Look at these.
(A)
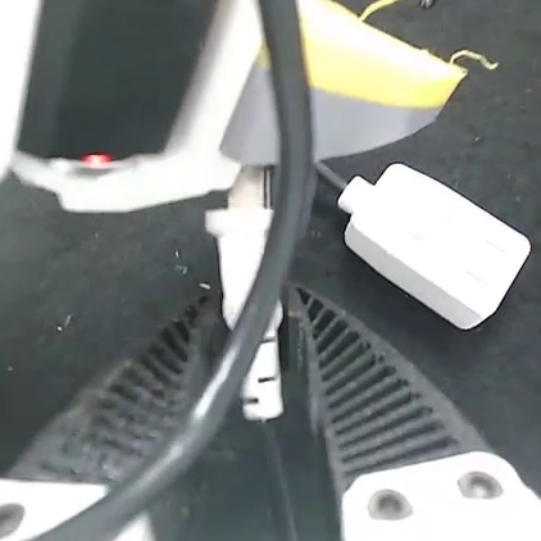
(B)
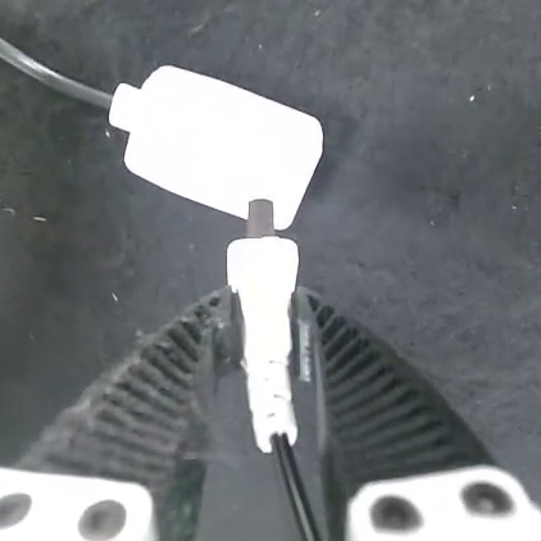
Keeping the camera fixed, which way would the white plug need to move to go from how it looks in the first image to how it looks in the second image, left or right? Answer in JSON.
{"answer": "left"}
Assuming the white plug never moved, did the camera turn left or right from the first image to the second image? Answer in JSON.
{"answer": "right"}
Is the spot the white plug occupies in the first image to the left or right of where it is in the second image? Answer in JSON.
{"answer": "right"}
